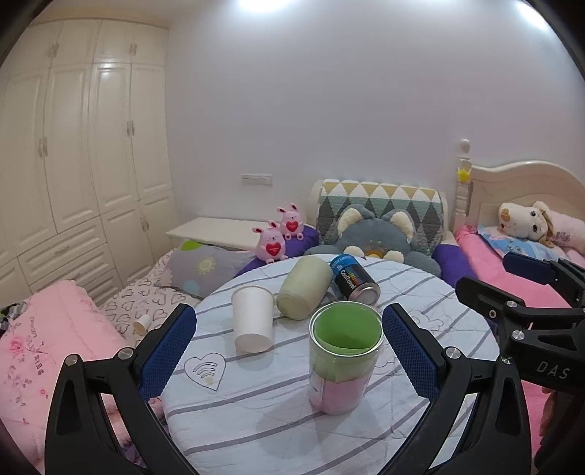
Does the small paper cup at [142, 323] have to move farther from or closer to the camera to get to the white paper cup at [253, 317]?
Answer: closer
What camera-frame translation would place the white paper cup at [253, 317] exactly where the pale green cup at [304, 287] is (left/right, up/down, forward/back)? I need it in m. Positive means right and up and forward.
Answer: +0.07, +0.03, +0.06
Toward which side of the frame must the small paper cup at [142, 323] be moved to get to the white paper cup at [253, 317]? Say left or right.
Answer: right
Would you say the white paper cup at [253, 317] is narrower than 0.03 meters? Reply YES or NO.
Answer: NO
